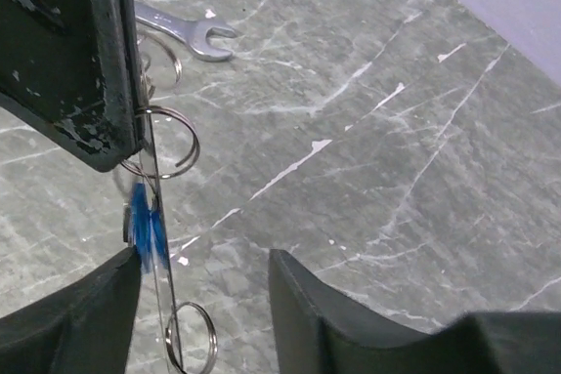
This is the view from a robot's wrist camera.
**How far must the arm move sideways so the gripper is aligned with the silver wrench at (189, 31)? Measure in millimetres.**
About 27 millimetres to the left.

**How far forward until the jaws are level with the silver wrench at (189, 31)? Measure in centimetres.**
Approx. 30.8 centimetres.

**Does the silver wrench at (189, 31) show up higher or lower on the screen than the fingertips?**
In the picture, the silver wrench at (189, 31) appears higher than the fingertips.

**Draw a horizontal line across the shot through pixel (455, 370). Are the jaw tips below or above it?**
The jaw tips appear above pixel (455, 370) in the shot.

